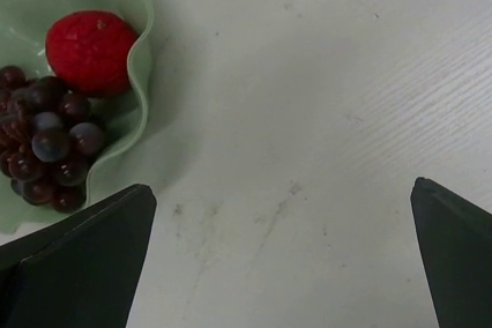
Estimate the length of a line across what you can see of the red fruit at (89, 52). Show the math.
Physical size ≈ 6.1 cm
Edge pixels: (82, 93), (97, 11)
Size in the image = √((97 - 82)² + (93 - 11)²) = 83 px
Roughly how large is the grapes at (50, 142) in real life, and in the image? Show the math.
Physical size ≈ 2.3 cm
Edge pixels: (50, 128), (50, 162)
Size in the image = 162 - 128 = 34 px
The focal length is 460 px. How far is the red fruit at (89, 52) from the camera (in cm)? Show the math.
Distance = focal length · physical size / size in the image = 460 · 6.1 / 83 = 33.8 cm
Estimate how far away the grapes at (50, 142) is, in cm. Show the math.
Distance = focal length · physical size / size in the image = 460 · 2.3 / 34 = 31.1 cm
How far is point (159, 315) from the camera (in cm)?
33.6
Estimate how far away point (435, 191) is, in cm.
12.7
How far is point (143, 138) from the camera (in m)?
0.364
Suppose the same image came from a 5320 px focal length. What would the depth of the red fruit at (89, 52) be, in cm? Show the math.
Distance = focal length · physical size / size in the image = 5320 · 6.1 / 83 = 391.0 cm
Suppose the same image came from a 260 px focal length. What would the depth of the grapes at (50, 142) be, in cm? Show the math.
Distance = focal length · physical size / size in the image = 260 · 2.3 / 34 = 17.6 cm
